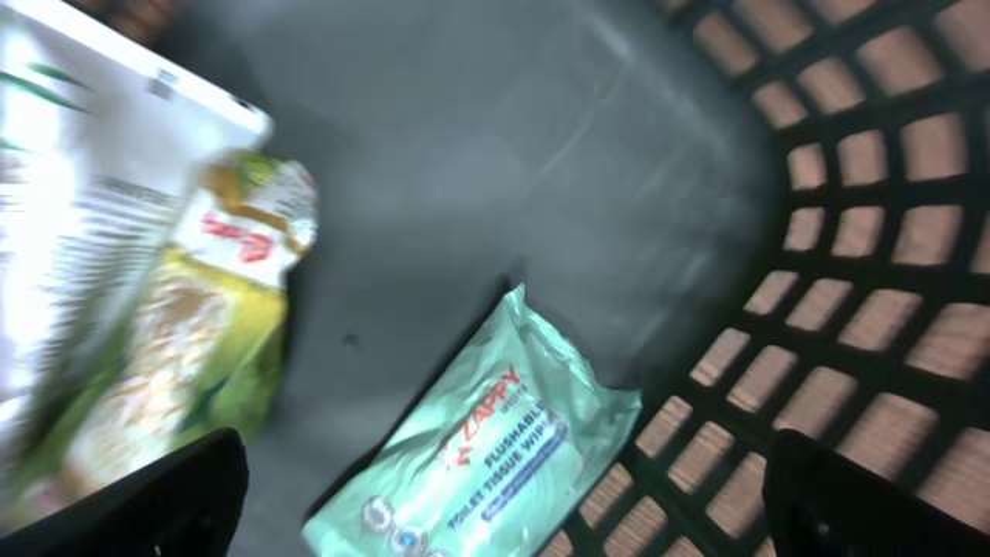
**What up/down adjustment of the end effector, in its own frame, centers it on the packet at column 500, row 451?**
down by 7.0 cm

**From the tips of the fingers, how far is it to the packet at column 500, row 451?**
about 10.1 cm

